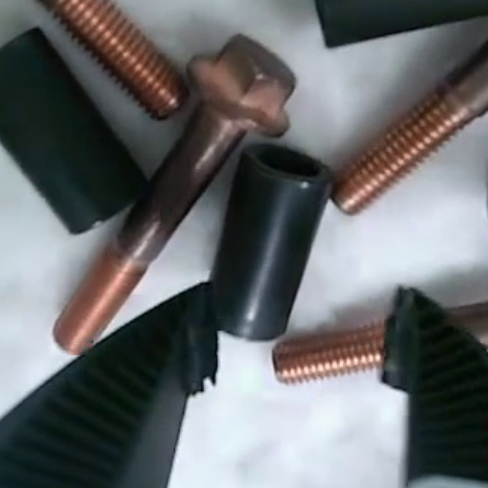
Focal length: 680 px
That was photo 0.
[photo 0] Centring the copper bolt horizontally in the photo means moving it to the left.
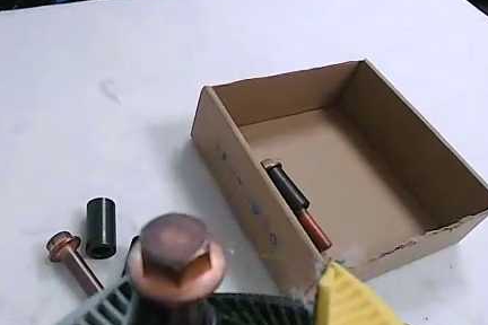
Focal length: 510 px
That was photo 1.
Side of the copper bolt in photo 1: left.
